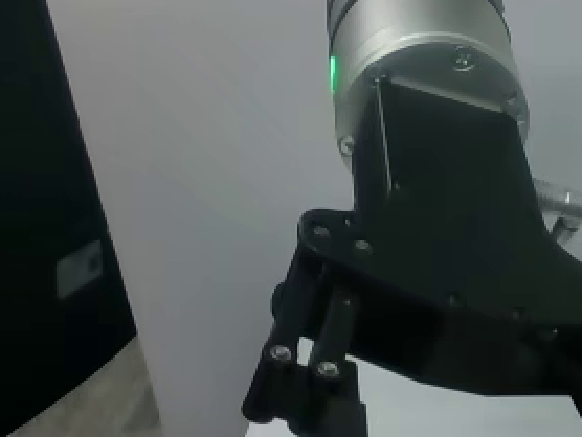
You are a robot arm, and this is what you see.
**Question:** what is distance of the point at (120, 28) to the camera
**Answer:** Somewhere near 73.8 centimeters.

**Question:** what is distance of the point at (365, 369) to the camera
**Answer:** Somewhere near 66.2 centimeters.

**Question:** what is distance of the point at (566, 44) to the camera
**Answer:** Somewhere near 68.7 centimeters.

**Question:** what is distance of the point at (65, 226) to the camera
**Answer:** Somewhere near 90.4 centimeters.

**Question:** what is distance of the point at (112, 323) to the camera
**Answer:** Somewhere near 95.2 centimeters.

